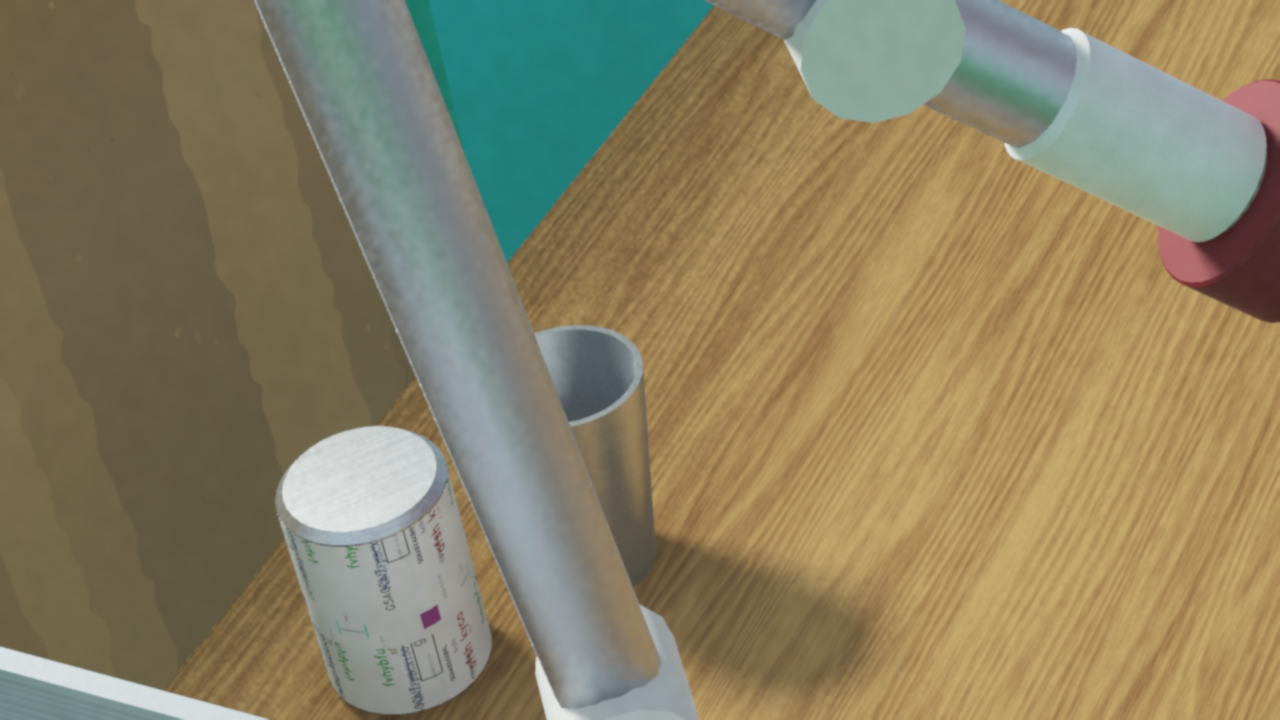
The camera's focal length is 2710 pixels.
From the viewpoint of this photo, pixel <1152, 246> is 1360mm away.
As far as I can tell, the can at <385, 569> is 1126mm from the camera.
Along the camera's viewing axis, pixel <348, 505> is 1129mm out.
The estimated depth of pixel <1265, 189> from the camera is 883mm.
Pixel <445, 88> lies at roughly 1835mm from the camera.
The distance from the camera to pixel <301, 701> is 1200mm.
In the depth comparison of pixel <622, 278> and pixel <1201, 564>, the closer one is pixel <1201, 564>.
The distance from pixel <1265, 189> to the can at <385, 569> is 418mm.
